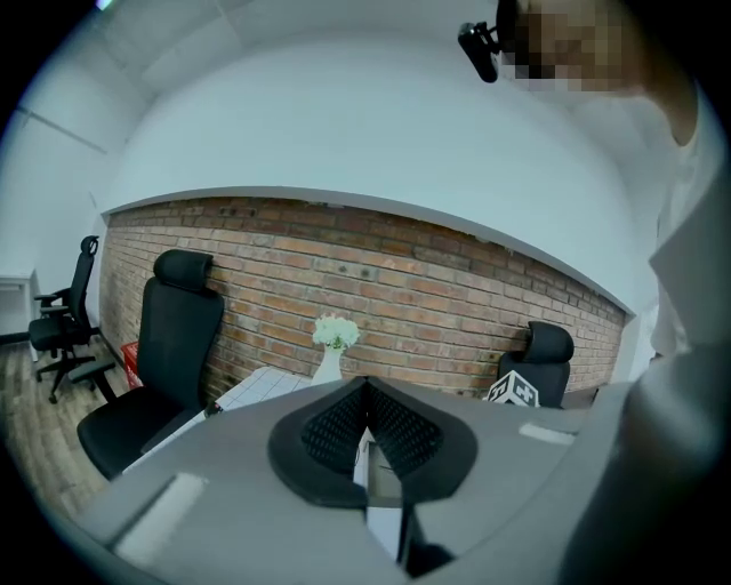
> How much distance separates the camera from the point at 234,272 (inches)? Reply in plain English.
Roughly 25 in.
> Which is at less depth: the point at 280,313 or the point at 328,350? Reply in plain English.
Going with the point at 328,350.
> please estimate depth for the point at 364,251
(in inches) Reply in plain English.
Depth: 25 in.
> Tell me which of the point at 467,375 and the point at 248,403 sits nearer to the lens. Reply in plain English.
Should be the point at 248,403.
> i need the depth for the point at 294,193
(in inches) Reply in plain English.
Approximately 21 in.
> dist the point at 467,375 to the point at 234,272 (inches)? Reply in plain English.
Estimated: 43 in.
